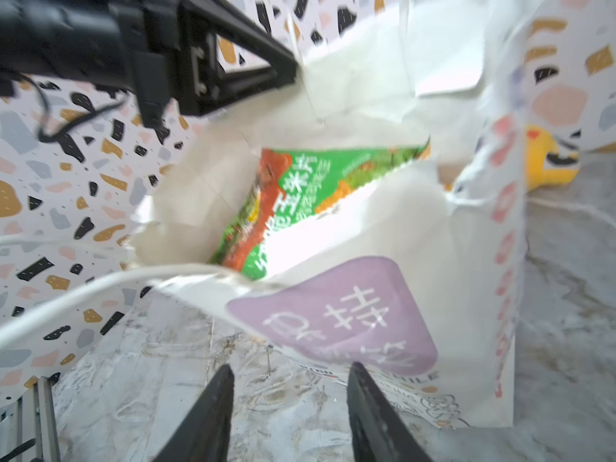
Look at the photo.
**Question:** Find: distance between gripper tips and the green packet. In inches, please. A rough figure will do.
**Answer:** 5

